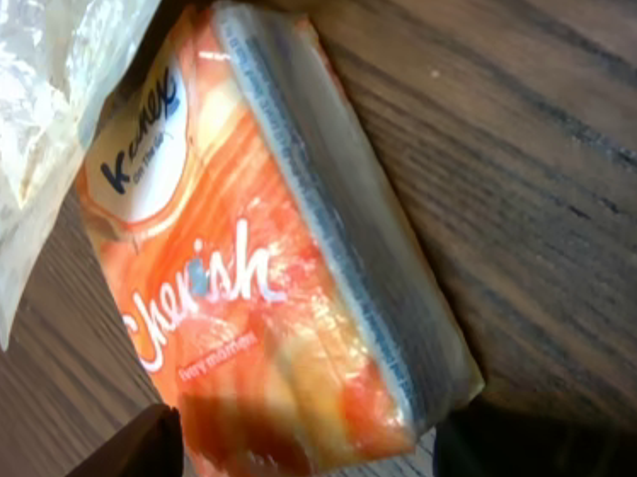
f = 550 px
1. Planning a pinch grasp: is the small orange packet narrower than the 0.1 m finger gap? True or false?
true
2. Depth estimate for the small orange packet, please. [meters] Number only.
0.083
